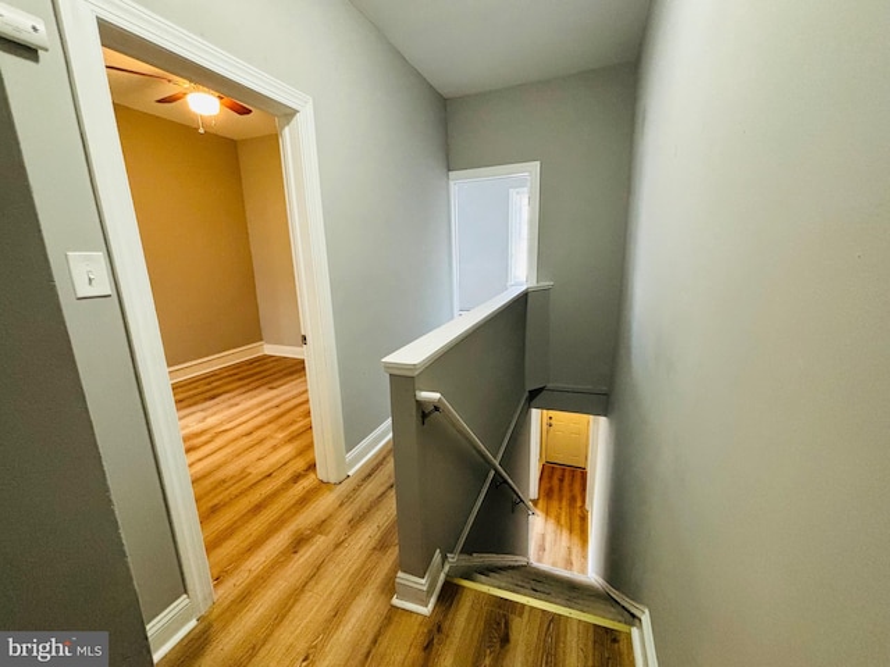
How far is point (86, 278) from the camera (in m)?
0.959
